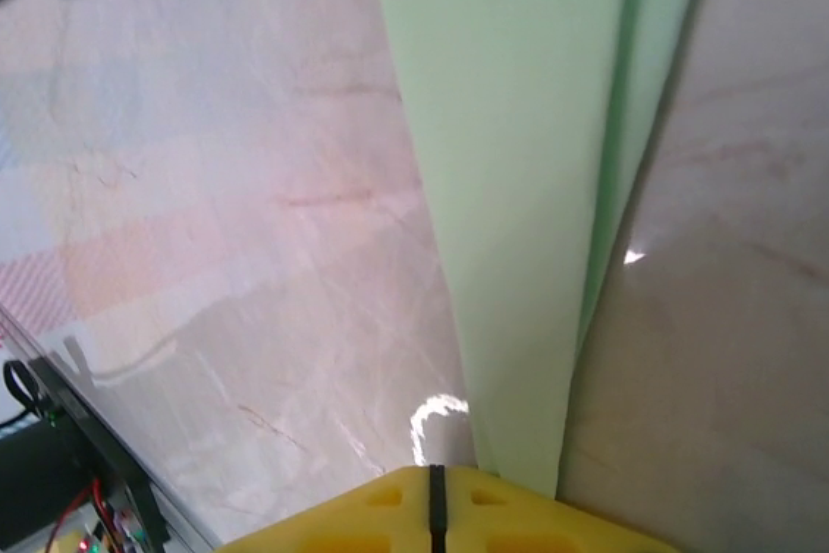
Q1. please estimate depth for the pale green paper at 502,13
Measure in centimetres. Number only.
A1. 5.7

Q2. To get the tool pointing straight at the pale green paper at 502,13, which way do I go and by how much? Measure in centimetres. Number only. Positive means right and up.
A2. 0.6, 7.1

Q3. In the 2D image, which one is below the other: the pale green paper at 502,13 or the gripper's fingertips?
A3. the gripper's fingertips

